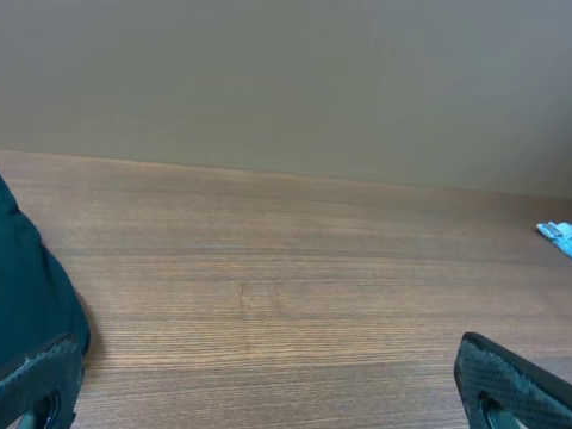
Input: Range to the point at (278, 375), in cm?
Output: 29.8 cm
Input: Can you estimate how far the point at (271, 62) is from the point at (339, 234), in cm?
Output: 25.9 cm
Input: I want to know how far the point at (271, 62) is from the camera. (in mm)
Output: 545 mm
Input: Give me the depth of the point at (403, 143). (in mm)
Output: 659 mm
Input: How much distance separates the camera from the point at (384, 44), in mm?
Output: 564 mm
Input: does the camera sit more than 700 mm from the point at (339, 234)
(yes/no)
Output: no
